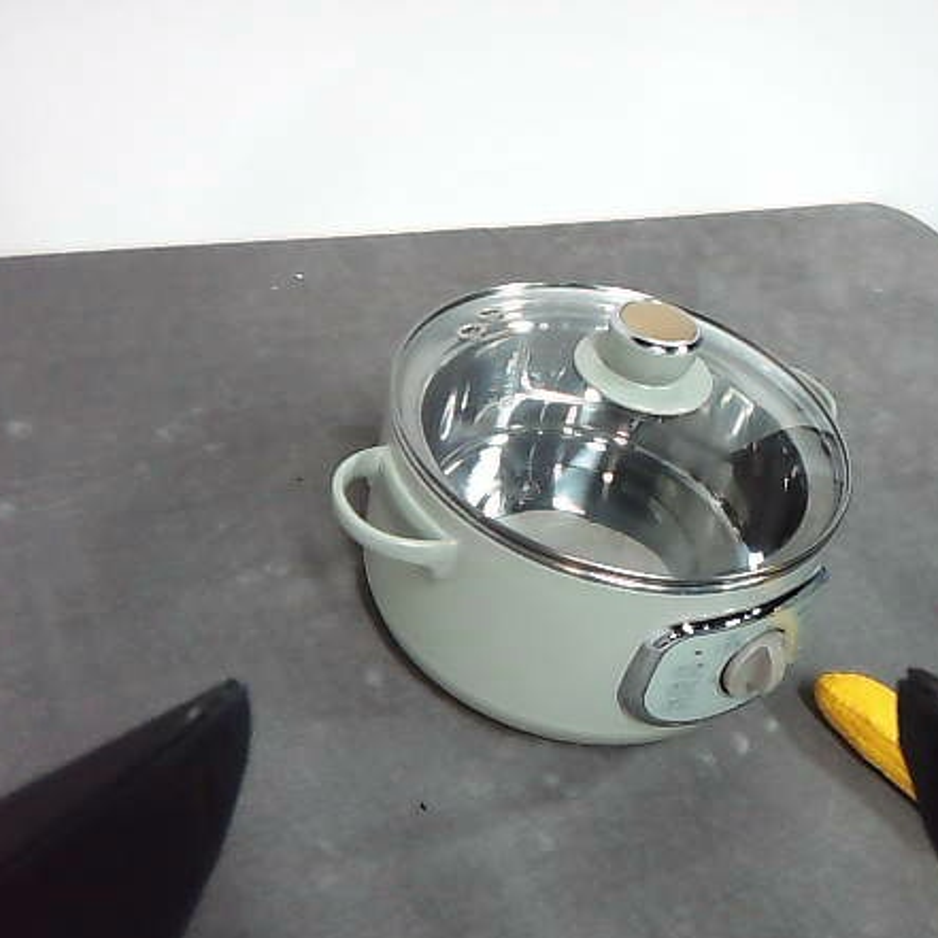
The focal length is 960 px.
Question: Left or right: which direction should I push the corn to close its gap with the photo's centre line?
Answer: Left.

Question: Is the corn more or less of a hazard to an arm working on the right side of the view than to one on the left?
Answer: More.

